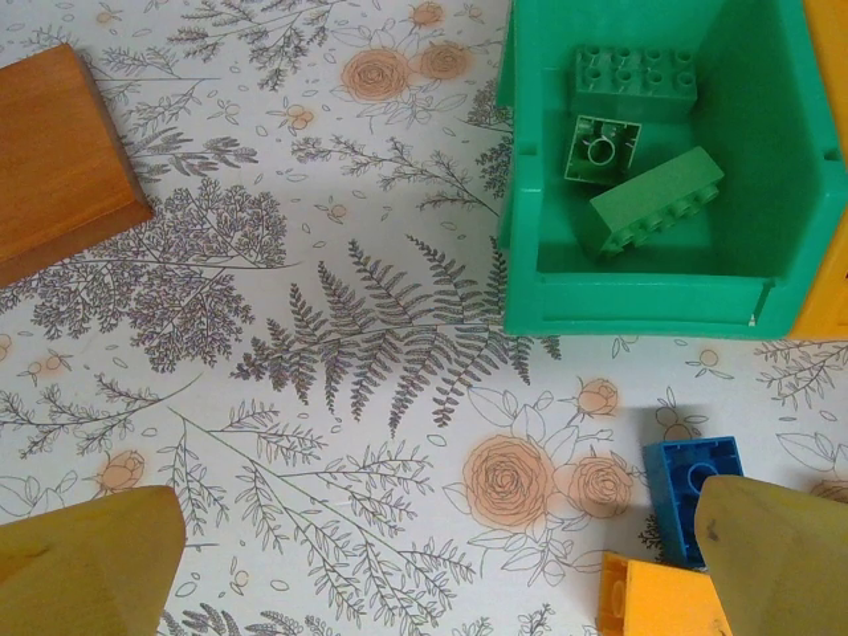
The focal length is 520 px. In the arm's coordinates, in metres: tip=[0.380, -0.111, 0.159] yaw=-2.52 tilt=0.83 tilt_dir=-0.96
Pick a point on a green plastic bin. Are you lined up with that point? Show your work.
Green plastic bin: at (636, 298)
Going straight down, the gripper lands at: (433, 515)
Offset right in the picture ~ 0.086 m
Offset up in the picture ~ 0.084 m
Picture right, in the arm's axes = (cos(yaw), sin(yaw)) = (cos(-2.52), sin(-2.52)) = (-0.813, -0.582)
Picture up, in the arm's axes = (-sin(yaw), cos(yaw)) = (0.582, -0.813)
Move = offset right * picture right + offset up * picture up = 0.086 * (-0.813, -0.582) + 0.084 * (0.582, -0.813) = (-0.021, -0.118) m
Target = tip + move = (0.380, -0.111) + (-0.021, -0.118) = (0.359, -0.229) m
Length of the move = sqrt((-0.021)**2 + (-0.118)**2) = 0.120 m
Lined up (within 0.02 m)? 0.120 >= 0.02, so no
